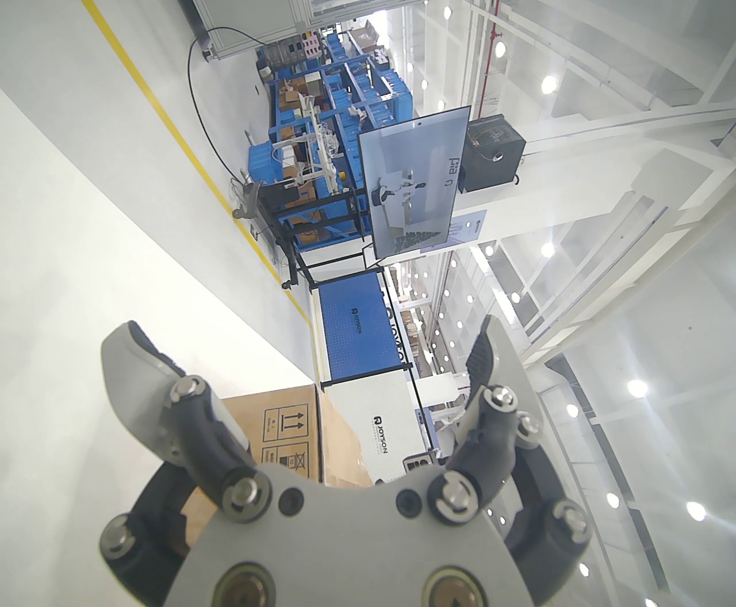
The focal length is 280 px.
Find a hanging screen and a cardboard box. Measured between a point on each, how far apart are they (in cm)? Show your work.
Hanging screen: at (414, 178), depth ≈ 233.7 cm
Cardboard box: at (287, 427), depth ≈ 27.9 cm
Difference in the image plane ≈ 137.5 cm
Depth difference = 233.7 - 27.9 = 205.8 cm
Distance = sqrt(difference in the image plane^2 + depth difference^2) = sqrt(137.5^2 + 205.8^2) = 247.5 cm
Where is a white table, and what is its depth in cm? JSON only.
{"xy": [87, 258], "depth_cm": 23.0}
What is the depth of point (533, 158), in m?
3.281
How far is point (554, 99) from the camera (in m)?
3.610
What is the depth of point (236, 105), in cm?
268.2
